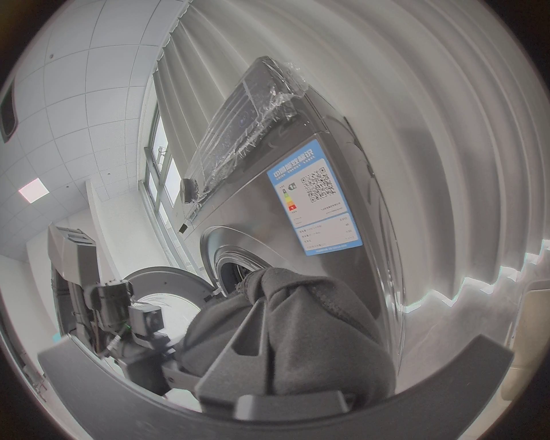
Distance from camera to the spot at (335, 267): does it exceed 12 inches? No.
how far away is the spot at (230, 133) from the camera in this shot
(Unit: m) 0.168 metres.
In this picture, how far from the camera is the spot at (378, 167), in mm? 398 millimetres.
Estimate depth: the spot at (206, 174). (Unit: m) 0.229 metres.
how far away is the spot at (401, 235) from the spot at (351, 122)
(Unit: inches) 16.2 inches.
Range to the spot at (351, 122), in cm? 38.9 centimetres.
